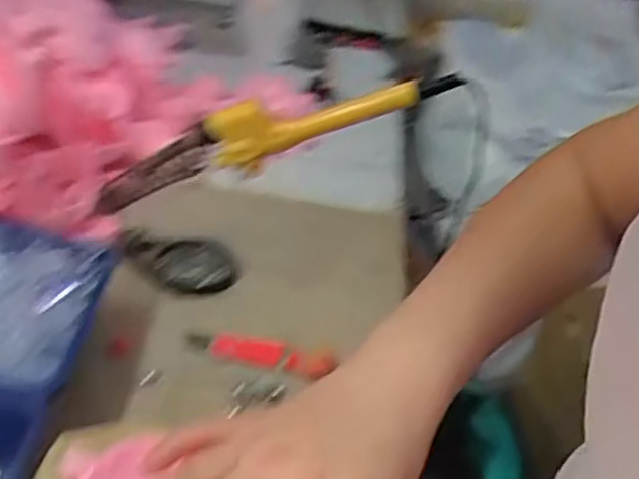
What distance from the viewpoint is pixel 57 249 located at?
0.454m

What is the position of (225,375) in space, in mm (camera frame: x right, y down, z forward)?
(-63, 91, 464)

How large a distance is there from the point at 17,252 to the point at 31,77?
0.661 ft

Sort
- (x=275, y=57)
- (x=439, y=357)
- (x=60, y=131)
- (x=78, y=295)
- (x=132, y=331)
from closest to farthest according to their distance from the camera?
(x=439, y=357) < (x=78, y=295) < (x=132, y=331) < (x=60, y=131) < (x=275, y=57)

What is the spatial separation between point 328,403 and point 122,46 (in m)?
0.849

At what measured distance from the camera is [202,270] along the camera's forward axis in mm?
545

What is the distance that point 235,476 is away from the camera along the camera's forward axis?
11.64 inches

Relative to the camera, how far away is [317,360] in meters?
0.482

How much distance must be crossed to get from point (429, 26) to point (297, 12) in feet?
2.529

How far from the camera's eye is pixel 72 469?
1.065 ft

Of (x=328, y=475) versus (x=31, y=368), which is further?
(x=31, y=368)

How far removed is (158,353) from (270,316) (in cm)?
9.1

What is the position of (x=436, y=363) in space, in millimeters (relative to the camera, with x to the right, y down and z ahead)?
(55, 58, 329)

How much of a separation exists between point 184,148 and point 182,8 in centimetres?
70.4

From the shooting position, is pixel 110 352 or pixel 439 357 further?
pixel 110 352

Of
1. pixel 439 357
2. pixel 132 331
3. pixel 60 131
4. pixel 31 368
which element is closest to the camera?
pixel 439 357

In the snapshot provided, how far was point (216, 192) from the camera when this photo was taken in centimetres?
65.6

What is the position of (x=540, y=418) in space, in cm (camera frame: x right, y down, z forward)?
(28.7, 23.2, 91.4)

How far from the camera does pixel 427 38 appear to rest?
70.40 inches

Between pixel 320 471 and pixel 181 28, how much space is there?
788 mm

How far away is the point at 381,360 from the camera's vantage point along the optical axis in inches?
13.25

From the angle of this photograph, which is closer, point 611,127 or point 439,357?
point 439,357

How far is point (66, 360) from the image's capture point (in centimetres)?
40.2
